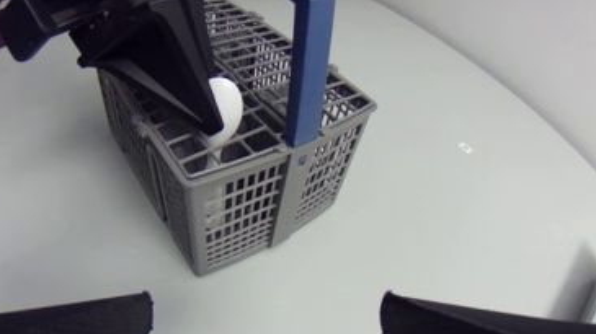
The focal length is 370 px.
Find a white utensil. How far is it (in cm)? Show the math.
Position in the image: (222, 103)
Edge pixels: (222, 145), (228, 78)
Span in pixels = sqrt((228 - 222)^2 + (145 - 78)^2) = 67 px
Actual span: about 3.7 cm
Distance from the camera = focal length * actual span / span in pixels = 370 * 3.7 / 67 = 20.4 cm
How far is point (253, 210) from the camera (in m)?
0.249
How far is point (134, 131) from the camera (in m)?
0.260
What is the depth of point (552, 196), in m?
0.399
